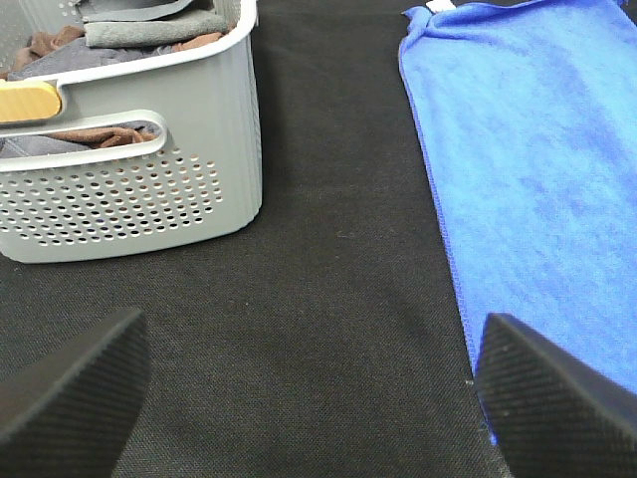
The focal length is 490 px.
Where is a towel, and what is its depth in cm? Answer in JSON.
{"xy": [182, 27], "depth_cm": 53.1}
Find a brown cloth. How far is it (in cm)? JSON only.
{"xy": [109, 136], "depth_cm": 45.9}
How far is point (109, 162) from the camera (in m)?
0.343
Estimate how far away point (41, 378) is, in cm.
8.3
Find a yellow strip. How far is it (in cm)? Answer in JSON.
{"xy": [25, 100], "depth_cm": 28.2}
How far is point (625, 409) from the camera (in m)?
0.079
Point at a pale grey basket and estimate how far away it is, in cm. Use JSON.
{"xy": [180, 188], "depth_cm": 38.4}
